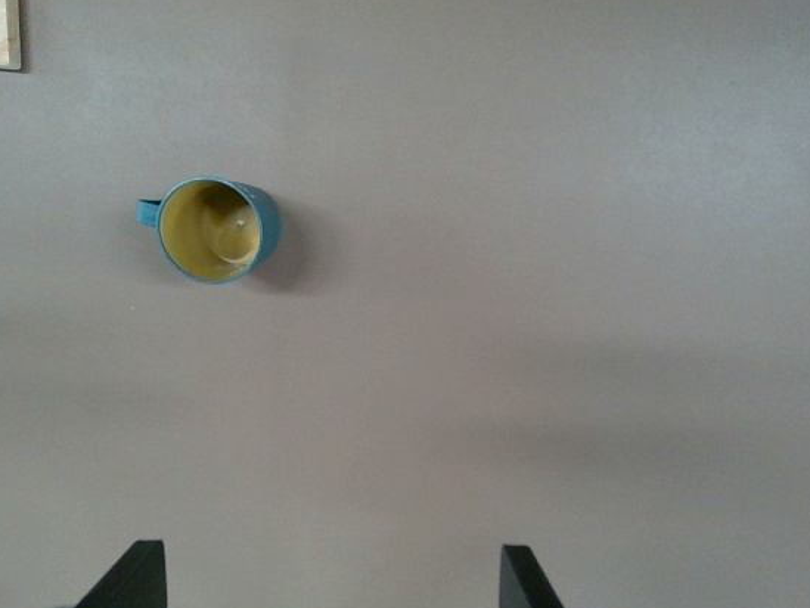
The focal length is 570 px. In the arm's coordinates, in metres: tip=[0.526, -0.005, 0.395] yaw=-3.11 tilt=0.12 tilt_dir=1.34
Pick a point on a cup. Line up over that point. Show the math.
Cup: at (216, 225)
Where the gripper would land: (373, 315)
Error right in the picture: about -0.144 m
Error up in the picture: about 0.087 m
Picture right, in the arm's axes = (cos(yaw), sin(yaw)) = (cos(-3.11), sin(-3.11)) = (-1.000, -0.032)
Picture up, in the arm's axes = (-sin(yaw), cos(yaw)) = (0.032, -1.000)
Move = error right * picture right + error up * picture up = -0.144 * (-1.000, -0.032) + 0.087 * (0.032, -1.000) = (0.147, -0.082) m
New position = tip + move = (0.526, -0.005) + (0.147, -0.082) = (0.673, -0.087) m
Distance to move = sqrt(0.147^2 + (-0.082)^2) = 0.168 m
Already lined up (within 0.02 m)? 0.168 >= 0.02, so no
